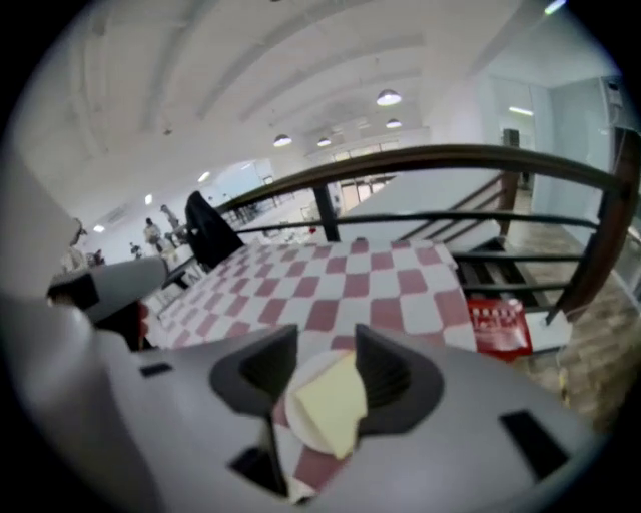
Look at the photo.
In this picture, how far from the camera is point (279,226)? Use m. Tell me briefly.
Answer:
Somewhere near 0.88 m.
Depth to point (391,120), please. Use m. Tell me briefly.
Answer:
Its depth is about 4.28 m.
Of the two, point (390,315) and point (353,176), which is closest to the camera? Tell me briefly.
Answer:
Point (390,315) is closest.
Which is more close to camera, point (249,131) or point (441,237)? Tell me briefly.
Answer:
Point (441,237) is closer.
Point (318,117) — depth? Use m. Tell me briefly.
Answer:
4.78 m from the camera.
